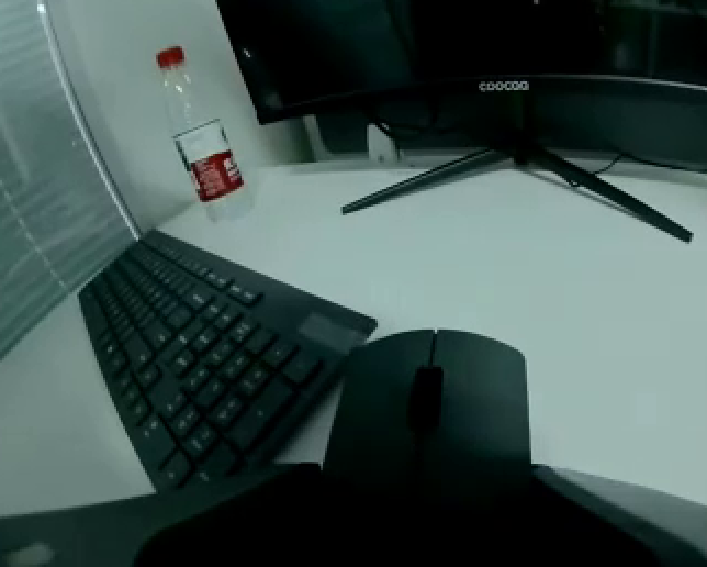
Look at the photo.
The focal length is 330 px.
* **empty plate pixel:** empty plate not visible
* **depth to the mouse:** 84 mm
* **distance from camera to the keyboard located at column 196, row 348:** 210 mm
